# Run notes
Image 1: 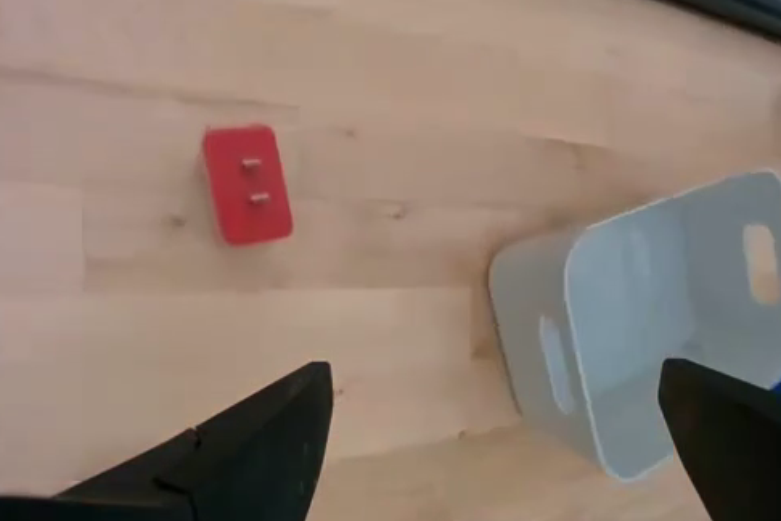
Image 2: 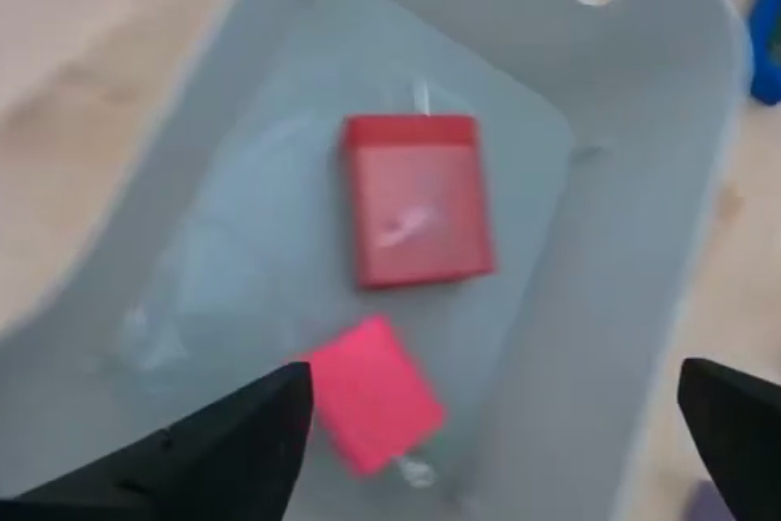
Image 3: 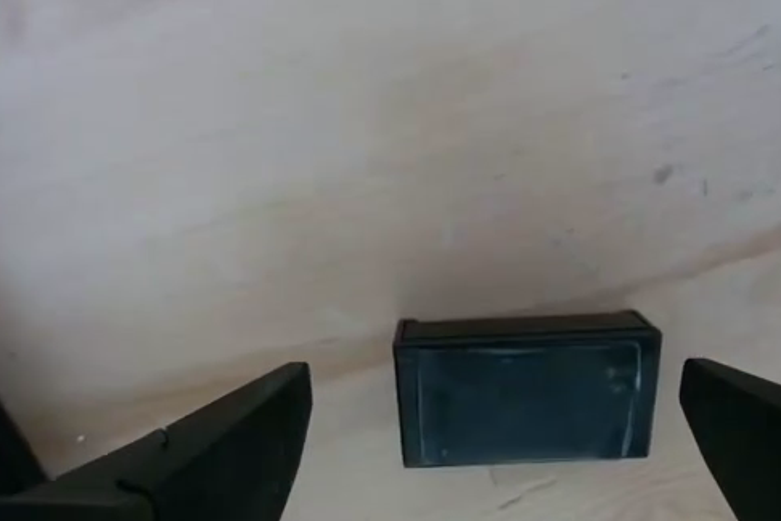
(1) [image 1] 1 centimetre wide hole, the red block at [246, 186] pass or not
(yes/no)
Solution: No
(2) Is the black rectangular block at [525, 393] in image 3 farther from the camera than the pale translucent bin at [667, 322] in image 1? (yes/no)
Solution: No
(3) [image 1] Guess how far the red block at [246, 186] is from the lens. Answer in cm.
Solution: 19.8
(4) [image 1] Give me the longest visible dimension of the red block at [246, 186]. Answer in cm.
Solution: 4.3
